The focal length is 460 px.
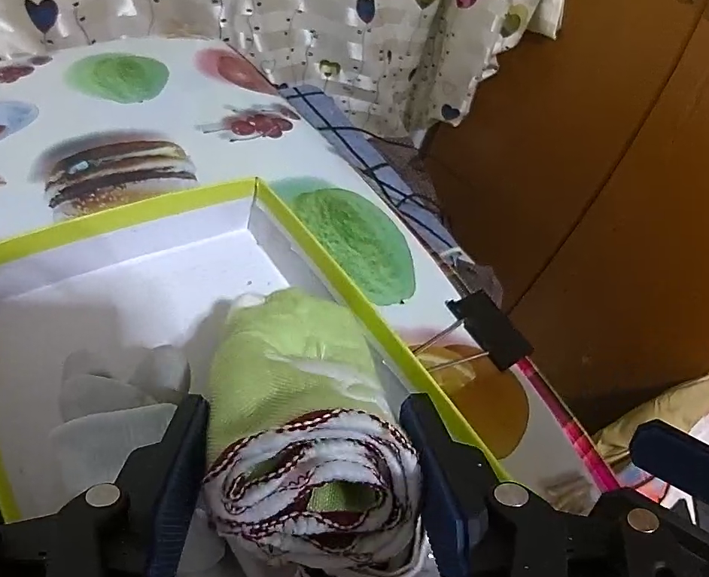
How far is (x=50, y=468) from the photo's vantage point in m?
0.132

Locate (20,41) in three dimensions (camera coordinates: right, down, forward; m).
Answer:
(-0.379, -0.292, 0.379)

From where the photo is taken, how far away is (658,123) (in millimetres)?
632

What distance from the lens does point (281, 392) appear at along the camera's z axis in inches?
4.40

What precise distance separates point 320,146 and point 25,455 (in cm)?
27.0

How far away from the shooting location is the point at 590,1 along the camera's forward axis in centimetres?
63.7

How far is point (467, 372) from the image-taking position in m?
0.229

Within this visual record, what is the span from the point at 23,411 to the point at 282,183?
0.648 feet

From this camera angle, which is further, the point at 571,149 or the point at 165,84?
the point at 571,149

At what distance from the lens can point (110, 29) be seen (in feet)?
1.450

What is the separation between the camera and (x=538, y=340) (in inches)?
38.15

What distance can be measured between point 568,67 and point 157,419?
87.9cm

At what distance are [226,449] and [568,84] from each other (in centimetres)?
87.5

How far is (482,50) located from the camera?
733 mm

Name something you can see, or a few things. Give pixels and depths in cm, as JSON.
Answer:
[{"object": "rolled green towel", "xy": [296, 369], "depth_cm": 12.1}, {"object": "green-rimmed box", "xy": [104, 307], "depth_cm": 18.3}]

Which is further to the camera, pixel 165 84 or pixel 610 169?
pixel 610 169

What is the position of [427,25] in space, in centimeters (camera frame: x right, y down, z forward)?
(14.5, -48.0, 74.9)

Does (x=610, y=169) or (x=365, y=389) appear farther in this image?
(x=610, y=169)
